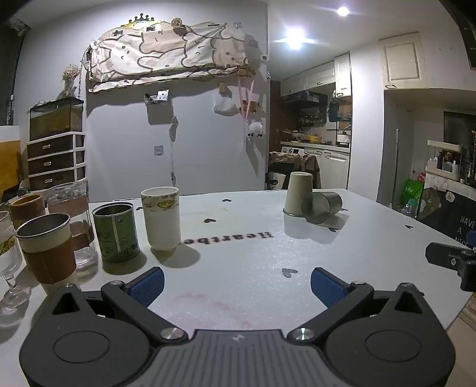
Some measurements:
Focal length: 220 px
true width of the white printed cup at pixel (x=162, y=219) ... 5.8 cm
the green tin at pixel (x=116, y=232) distance from viewpoint ... 30.3 cm
farther from viewpoint the brown-sleeved steel cup at pixel (x=48, y=247) vs the white printed cup at pixel (x=162, y=219) ... the white printed cup
the white printed cup at pixel (x=162, y=219) end-to-end length ... 10.7 cm
